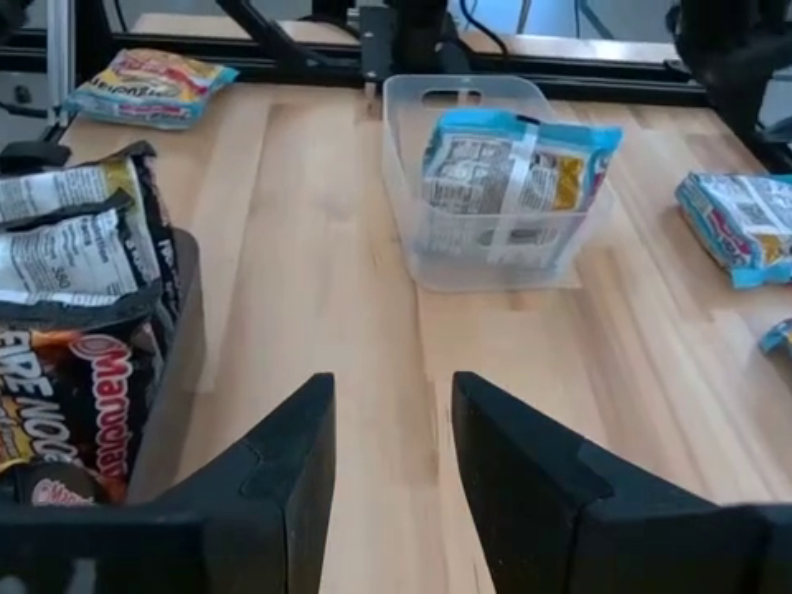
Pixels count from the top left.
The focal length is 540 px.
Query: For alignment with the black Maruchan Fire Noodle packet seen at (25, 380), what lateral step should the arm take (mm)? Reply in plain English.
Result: The lateral move that lines the hand up with the black Maruchan Fire Noodle packet seen at (25, 380) is 146 millimeters left.
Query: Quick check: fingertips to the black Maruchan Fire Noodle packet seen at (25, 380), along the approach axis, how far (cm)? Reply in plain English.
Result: Along the tool axis, the black Maruchan Fire Noodle packet seen at (25, 380) sits beyond the tool tip by 10.0 centimeters.
